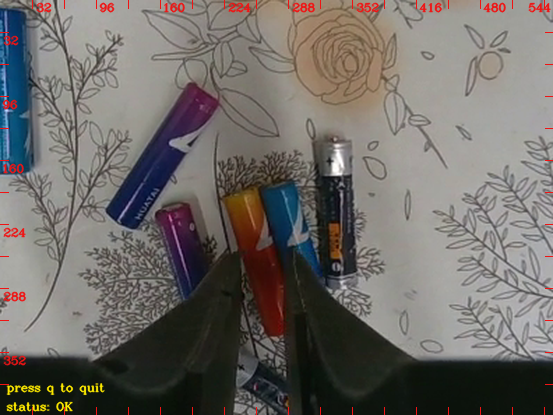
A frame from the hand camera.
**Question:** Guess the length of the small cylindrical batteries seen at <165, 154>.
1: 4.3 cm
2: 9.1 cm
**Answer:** 1

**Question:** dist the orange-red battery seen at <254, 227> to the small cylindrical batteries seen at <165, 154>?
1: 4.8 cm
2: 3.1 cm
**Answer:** 2

